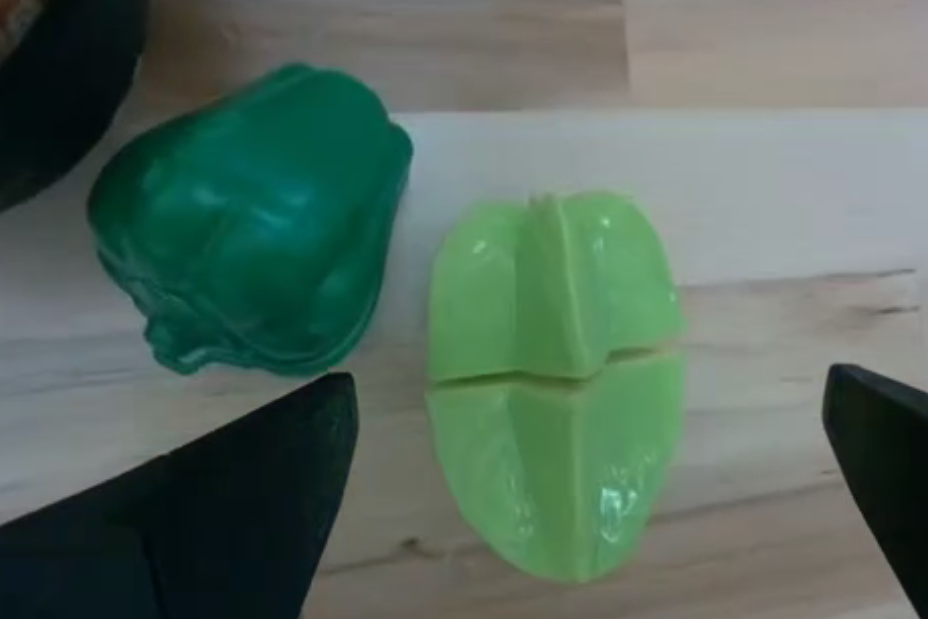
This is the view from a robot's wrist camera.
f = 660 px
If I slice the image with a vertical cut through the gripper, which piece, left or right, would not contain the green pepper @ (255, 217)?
right
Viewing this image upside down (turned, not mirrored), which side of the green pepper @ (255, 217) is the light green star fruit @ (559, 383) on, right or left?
left
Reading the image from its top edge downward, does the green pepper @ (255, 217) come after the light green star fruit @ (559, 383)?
no
